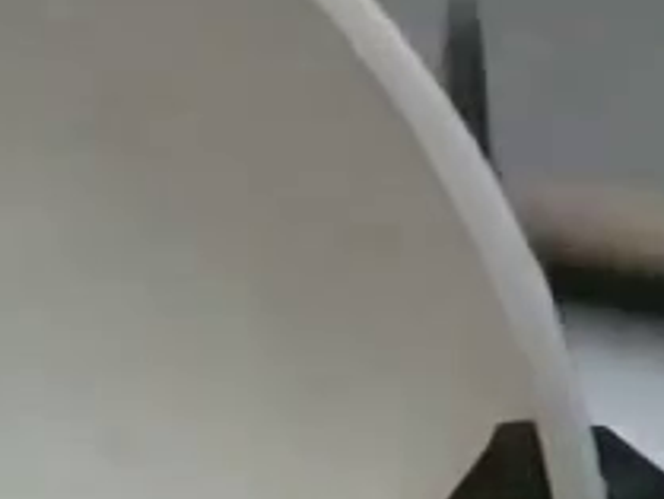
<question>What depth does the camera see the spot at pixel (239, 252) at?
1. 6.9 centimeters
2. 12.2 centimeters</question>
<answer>2</answer>
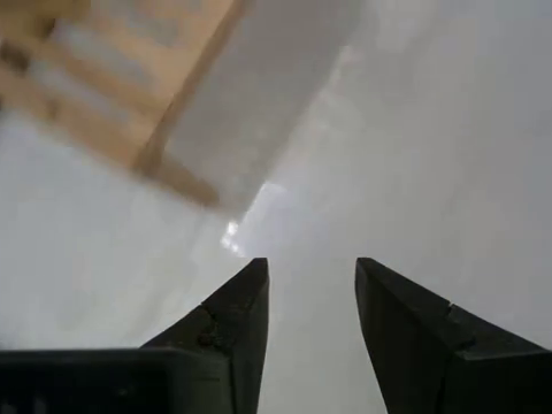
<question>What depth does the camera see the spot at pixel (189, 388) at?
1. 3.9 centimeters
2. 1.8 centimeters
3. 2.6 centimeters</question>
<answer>1</answer>
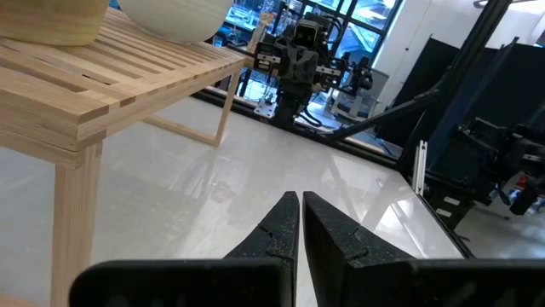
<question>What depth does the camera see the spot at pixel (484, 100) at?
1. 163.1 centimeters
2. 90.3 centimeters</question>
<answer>1</answer>
